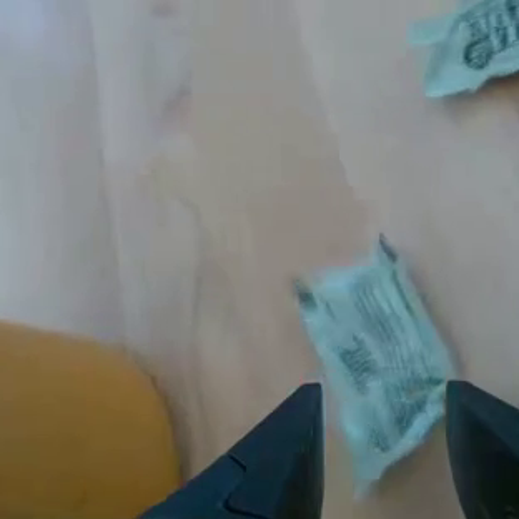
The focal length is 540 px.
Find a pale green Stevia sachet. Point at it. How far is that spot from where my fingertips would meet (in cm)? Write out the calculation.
Where the fingertips would meet: pixel (380, 400), depth: about 11.0 cm
Pale green Stevia sachet: pixel (371, 333), depth: about 13.7 cm
Ahead = object depth - fingertip depth = 13.7 - 11.0 = 2.7 cm
Right of the fingertips: about 0.0 cm
Down from the fingertips: about -1.2 cm
Total distance = sqrt(ahead^2 + right^2 + down^2) = sqrt(2.7^2 + 0.0^2 + (-1.2)^2) = 3.0 cm
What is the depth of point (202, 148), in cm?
19.2
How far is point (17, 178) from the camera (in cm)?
25.5
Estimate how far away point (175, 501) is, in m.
0.062
